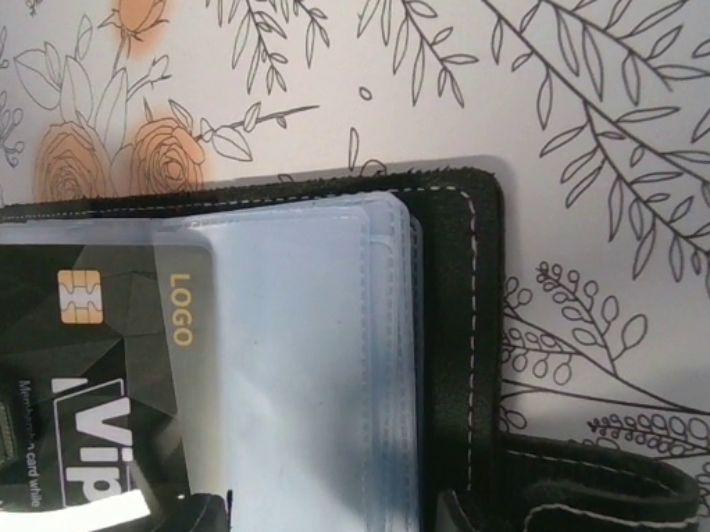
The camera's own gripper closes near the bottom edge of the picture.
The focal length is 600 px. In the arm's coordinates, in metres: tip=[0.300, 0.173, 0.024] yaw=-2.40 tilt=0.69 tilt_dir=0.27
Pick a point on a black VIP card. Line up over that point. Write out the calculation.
Black VIP card: pixel (61, 310)
Going straight down, the gripper lands at: (364, 508)
Gap right in the picture ≈ -0.062 m
Gap up in the picture ≈ 0.031 m
Picture right, in the arm's axes = (cos(yaw), sin(yaw)) = (cos(-2.40), sin(-2.40)) = (-0.737, -0.675)
Picture up, in the arm's axes = (-sin(yaw), cos(yaw)) = (0.675, -0.737)
Move = gap right × picture right + gap up × picture up = -0.062 × (-0.737, -0.675) + 0.031 × (0.675, -0.737) = (0.067, 0.019) m
New position = tip + move = (0.300, 0.173) + (0.067, 0.019) = (0.367, 0.192) m
Length of the move = √(0.067² + 0.019²) = 0.070 m
Already lined up (within 0.02 m)? 0.070 ≥ 0.02, so no
